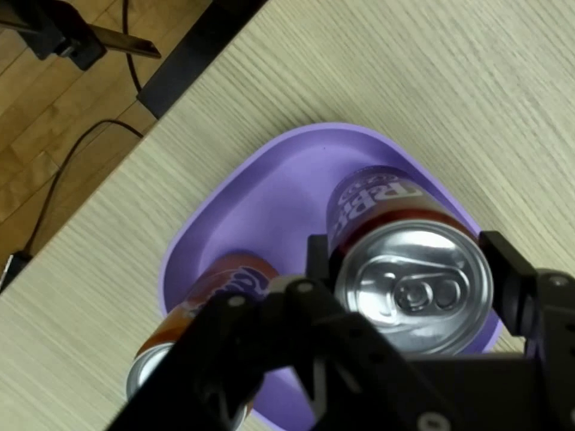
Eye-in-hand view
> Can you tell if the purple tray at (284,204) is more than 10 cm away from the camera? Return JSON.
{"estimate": true}
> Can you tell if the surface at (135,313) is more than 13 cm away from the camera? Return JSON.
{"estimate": true}
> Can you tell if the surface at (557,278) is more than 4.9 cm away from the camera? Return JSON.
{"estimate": true}
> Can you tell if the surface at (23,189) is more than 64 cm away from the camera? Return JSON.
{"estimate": true}
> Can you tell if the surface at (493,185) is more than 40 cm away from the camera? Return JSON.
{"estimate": false}
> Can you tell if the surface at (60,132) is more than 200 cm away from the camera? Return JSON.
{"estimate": false}
